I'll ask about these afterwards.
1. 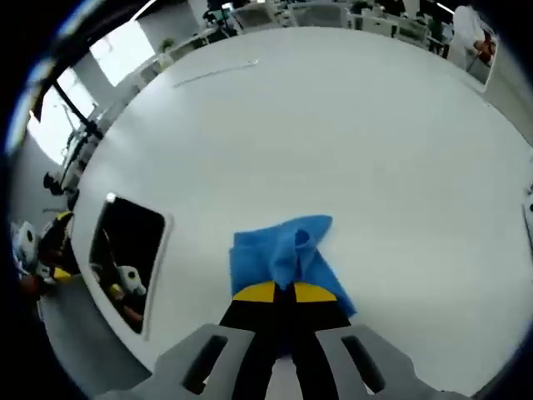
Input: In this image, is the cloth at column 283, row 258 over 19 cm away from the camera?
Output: nope
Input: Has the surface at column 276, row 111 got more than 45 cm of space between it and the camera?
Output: nope
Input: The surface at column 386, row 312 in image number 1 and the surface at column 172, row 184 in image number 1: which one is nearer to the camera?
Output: The surface at column 386, row 312 in image number 1 is nearer the lens.
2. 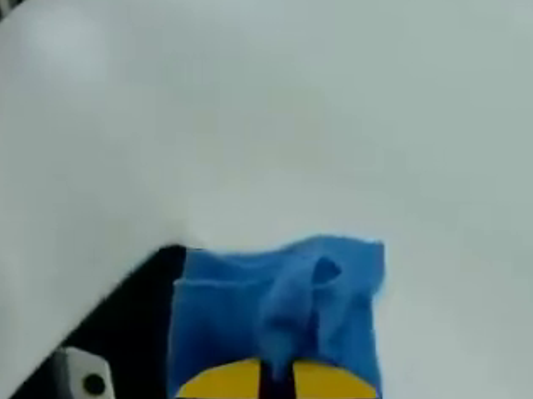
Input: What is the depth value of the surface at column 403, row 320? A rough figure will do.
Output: Its depth is about 13 cm.
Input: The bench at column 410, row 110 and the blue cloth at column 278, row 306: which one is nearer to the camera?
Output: The blue cloth, I think.
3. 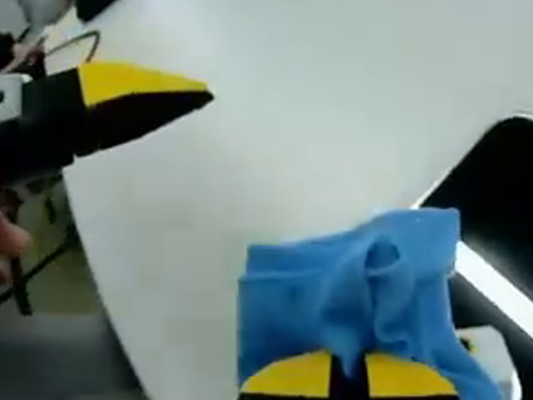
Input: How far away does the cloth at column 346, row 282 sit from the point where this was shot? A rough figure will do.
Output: Looks like 11 cm.
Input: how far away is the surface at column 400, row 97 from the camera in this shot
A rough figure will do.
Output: The surface at column 400, row 97 sits about 17 cm away.
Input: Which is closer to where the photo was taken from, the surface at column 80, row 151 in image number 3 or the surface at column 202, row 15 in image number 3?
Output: The surface at column 80, row 151 in image number 3 is in front.
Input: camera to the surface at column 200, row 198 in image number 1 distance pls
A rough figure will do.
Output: The camera is 17 cm from the surface at column 200, row 198 in image number 1.
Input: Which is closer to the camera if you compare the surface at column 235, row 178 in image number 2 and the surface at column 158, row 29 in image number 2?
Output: I'd say the surface at column 235, row 178 in image number 2.
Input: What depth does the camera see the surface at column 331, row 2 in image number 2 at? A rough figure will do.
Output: About 24 cm.
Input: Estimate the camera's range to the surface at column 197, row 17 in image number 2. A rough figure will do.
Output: Roughly 26 cm from the viewpoint.
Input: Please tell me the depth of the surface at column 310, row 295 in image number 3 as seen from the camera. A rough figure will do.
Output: Roughly 12 cm.
